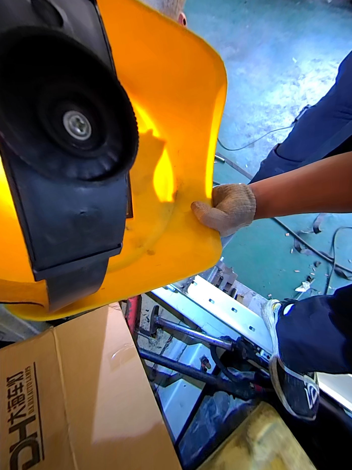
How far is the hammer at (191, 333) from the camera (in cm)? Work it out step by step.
Opposite edges: (151, 311), (232, 350)
Actual span across the line of sight ≈ 30.7 cm
Apparent span = √((232 − 151)² + (350 − 311)²) = 90 px
Focal length ≈ 160 px
Distance from the camera = focal length × actual span / apparent span = 160 × 30.7 / 90 = 54.6 cm
